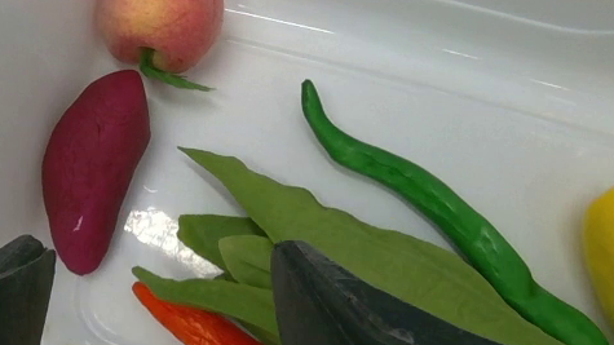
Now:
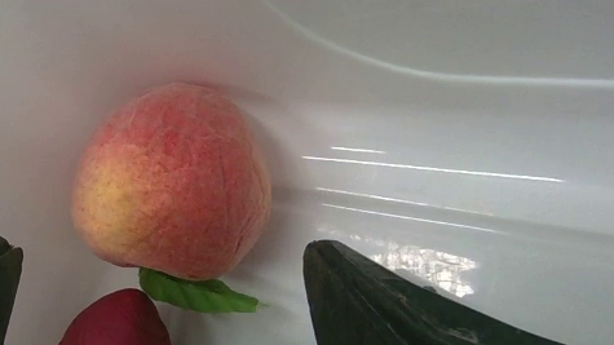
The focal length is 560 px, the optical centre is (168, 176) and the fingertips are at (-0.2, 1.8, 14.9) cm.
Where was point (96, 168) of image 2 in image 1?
out of view
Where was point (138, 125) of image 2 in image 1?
out of view
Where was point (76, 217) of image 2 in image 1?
[117, 9]
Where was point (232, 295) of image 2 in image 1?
[191, 83]
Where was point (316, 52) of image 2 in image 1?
out of view
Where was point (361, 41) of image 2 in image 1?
out of view
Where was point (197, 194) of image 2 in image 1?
[201, 4]
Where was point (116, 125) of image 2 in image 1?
out of view
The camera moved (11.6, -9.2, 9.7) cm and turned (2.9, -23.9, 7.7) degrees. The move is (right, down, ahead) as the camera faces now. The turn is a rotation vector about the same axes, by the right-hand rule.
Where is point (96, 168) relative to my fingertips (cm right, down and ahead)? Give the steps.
Match in image 1: out of view, so can't triangulate
Depth by eye ≈ 18.1 cm
Right of the camera = (x - centre x) * depth / focal length = (96 - 168) * 18.1 / 560 = -2.3 cm
Down from the camera = (y - centre y) * depth / focal length = (168 - 176) * 18.1 / 560 = -0.3 cm
Offset = (right, down, depth) - fingertips = (-2.3, -0.3, 18.1) - (-0.2, 1.8, 14.9) = (-2.1, -2.1, 3.2) cm
If I closed now, would that point be between the fingertips? no
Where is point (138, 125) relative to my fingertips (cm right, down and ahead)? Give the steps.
Match in image 1: out of view, so can't triangulate
Depth by eye ≈ 17.9 cm
Right of the camera = (x - centre x) * depth / focal length = (138 - 168) * 17.9 / 560 = -1.0 cm
Down from the camera = (y - centre y) * depth / focal length = (125 - 176) * 17.9 / 560 = -1.6 cm
Offset = (right, down, depth) - fingertips = (-1.0, -1.6, 17.9) - (-0.2, 1.8, 14.9) = (-0.8, -3.4, 3.0) cm
If I closed now, would that point be between the fingertips? no
